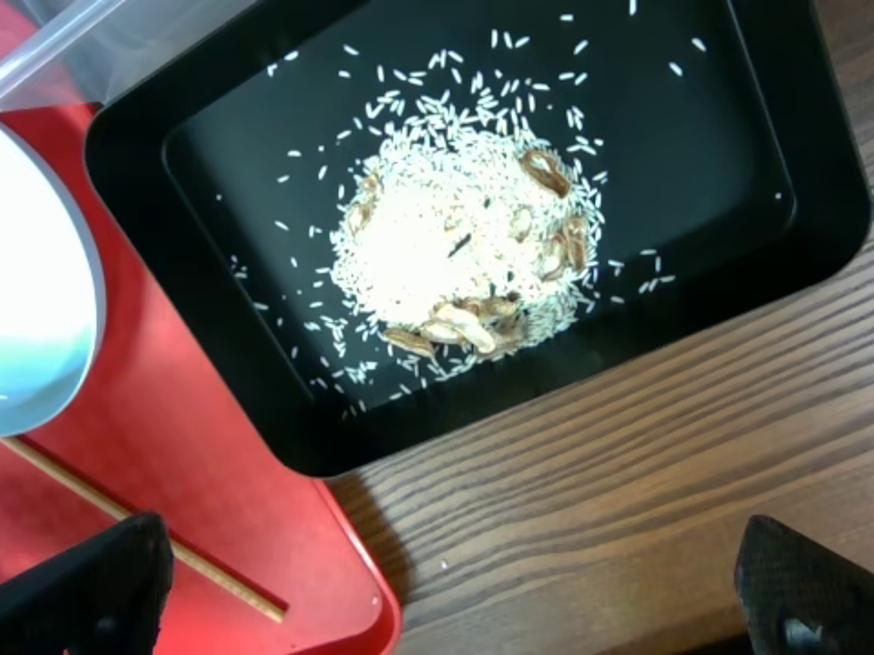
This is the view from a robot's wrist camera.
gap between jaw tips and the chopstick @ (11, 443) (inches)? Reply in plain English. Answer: The chopstick @ (11, 443) lies roughly 14.2 in from the fingertips.
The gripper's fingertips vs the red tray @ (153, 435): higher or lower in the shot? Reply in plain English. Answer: The gripper's fingertips are lower in the shot.
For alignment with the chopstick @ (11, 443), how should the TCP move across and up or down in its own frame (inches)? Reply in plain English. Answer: The in-plane displacement from the gripper axis to the chopstick @ (11, 443) amounts to 10.3 in left and 5.3 in down.
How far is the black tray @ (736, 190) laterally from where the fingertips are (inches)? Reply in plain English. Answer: Laterally, the black tray @ (736, 190) lies away from the gripper tips by 4.7 in right.
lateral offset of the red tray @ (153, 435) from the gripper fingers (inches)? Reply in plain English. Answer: The lateral move that lines the hand up with the red tray @ (153, 435) is 6.7 in left.
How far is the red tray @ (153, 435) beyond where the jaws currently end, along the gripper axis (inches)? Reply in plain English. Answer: Depth-wise, along the approach, the red tray @ (153, 435) lies in front of the fingers by 8.0 in.
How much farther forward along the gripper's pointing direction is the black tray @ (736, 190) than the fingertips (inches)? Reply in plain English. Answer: Measured along the approach axis, the fingertips are short of the black tray @ (736, 190) by 7.2 in.
